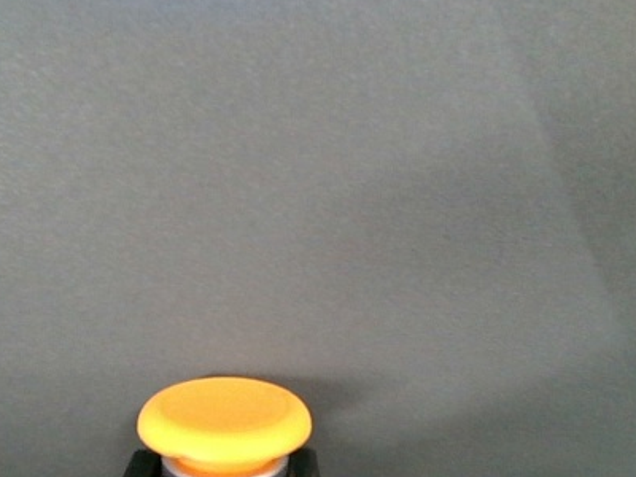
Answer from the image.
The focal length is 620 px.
The camera is separated from the orange-yellow cap at (221, 422) by 13.6 cm.
Taking depth into account, the orange-yellow cap at (221, 422) and the point at (469, 129) are 9.3 cm apart.
The point at (196, 449) appears at a camera distance of 12.9 cm.
The distance from the camera to the point at (318, 2) is 15.1 cm.
In camera coordinates, the point at (8, 85) has a depth of 14.5 cm.
A straight line from the point at (8, 85) to the point at (501, 407) would be 15.1 cm long.
The point at (469, 129) is at a depth of 15.8 cm.
A straight line from the point at (196, 449) to the point at (374, 358) would be 5.4 cm long.
